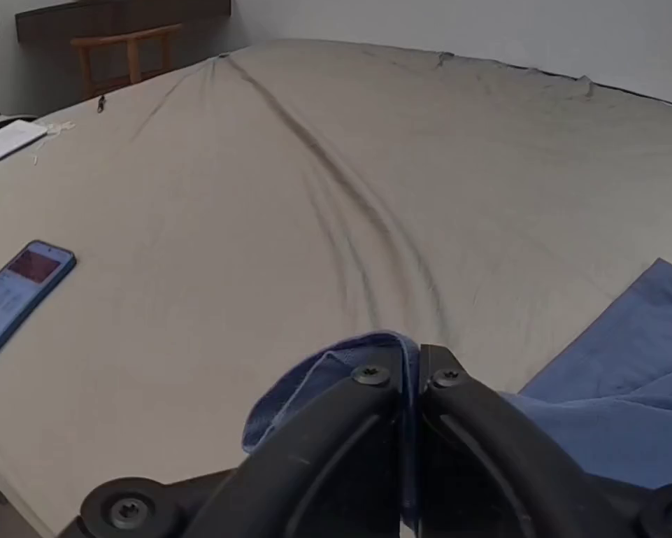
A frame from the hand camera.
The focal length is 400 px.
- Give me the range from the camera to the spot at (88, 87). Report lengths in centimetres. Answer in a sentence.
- Looking through the camera, the spot at (88, 87) is about 129.0 centimeters away.
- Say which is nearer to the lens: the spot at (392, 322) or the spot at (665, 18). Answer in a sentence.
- When the spot at (392, 322) and the spot at (665, 18) are compared by distance to the camera, the closer is the spot at (392, 322).
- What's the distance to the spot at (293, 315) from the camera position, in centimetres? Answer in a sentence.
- The camera's distance to the spot at (293, 315) comes out to 31.9 centimeters.
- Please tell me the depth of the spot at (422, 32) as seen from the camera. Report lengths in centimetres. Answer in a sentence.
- The distance between the lens and the spot at (422, 32) is 120.8 centimeters.
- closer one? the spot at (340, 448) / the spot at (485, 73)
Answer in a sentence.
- Out of the spot at (340, 448) and the spot at (485, 73), closest to the camera is the spot at (340, 448).
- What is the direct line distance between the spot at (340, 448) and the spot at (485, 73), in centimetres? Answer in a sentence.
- The segment joining the spot at (340, 448) and the spot at (485, 73) has a length of 119.8 centimeters.
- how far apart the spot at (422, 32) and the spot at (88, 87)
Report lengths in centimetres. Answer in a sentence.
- Going straight from the spot at (422, 32) to the spot at (88, 87) covers 132.6 centimeters.
